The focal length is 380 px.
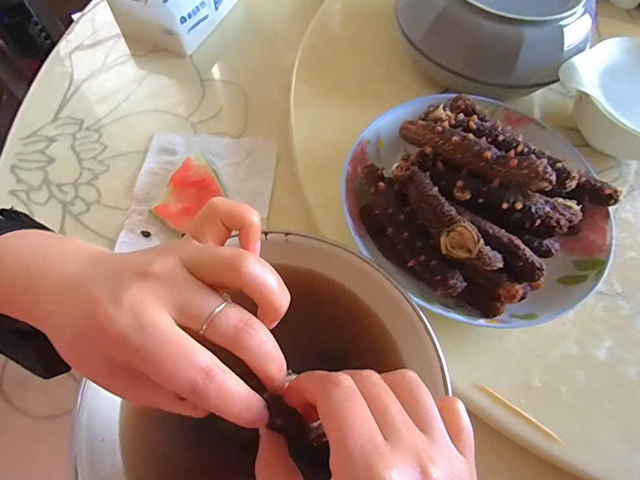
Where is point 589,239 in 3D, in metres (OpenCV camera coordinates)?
(0.199, -0.001, 0.281)

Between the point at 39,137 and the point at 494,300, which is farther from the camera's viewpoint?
the point at 39,137

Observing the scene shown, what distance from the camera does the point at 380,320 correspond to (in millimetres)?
249

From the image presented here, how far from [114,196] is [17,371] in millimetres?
160

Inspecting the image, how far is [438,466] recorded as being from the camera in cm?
15.5

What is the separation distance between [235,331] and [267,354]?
0.067 feet

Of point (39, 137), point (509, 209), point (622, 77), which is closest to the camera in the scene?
point (509, 209)

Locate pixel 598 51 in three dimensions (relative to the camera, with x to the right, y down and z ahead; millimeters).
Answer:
(236, -160, 323)

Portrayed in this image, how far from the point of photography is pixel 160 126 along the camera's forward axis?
1.289 ft

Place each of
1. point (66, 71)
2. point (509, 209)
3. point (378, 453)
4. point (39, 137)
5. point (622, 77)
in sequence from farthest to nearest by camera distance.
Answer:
point (66, 71), point (39, 137), point (622, 77), point (509, 209), point (378, 453)

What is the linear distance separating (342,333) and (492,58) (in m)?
0.263

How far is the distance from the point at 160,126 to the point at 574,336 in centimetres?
41.4

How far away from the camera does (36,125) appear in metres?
0.387

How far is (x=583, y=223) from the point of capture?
0.949 ft

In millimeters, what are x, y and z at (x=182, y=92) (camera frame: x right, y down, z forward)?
(-150, -160, 414)

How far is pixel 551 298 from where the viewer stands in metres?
0.264

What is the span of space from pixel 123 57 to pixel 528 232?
44.8 centimetres

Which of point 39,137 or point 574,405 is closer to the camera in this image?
point 574,405

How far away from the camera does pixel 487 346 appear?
0.276 meters

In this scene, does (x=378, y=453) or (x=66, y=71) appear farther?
(x=66, y=71)

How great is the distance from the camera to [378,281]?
0.821 ft

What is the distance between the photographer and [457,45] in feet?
1.084

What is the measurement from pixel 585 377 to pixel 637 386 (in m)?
0.035
